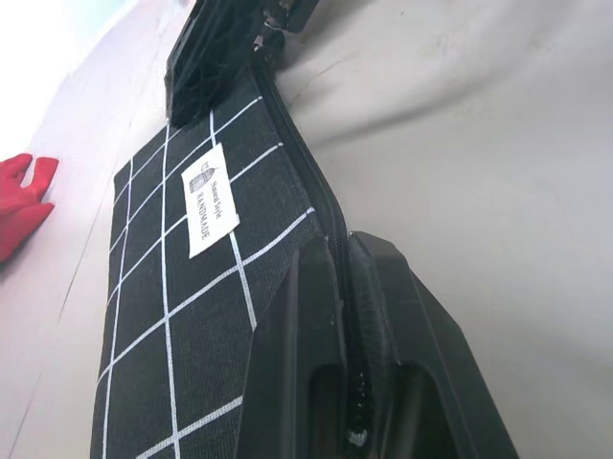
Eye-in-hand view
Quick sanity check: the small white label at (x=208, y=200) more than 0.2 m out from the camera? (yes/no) No
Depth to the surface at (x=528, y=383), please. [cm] 8.2 cm
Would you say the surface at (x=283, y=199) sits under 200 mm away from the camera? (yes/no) Yes
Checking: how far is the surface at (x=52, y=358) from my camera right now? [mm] 240 mm
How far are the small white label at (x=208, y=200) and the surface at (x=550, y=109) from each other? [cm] 12.0 cm
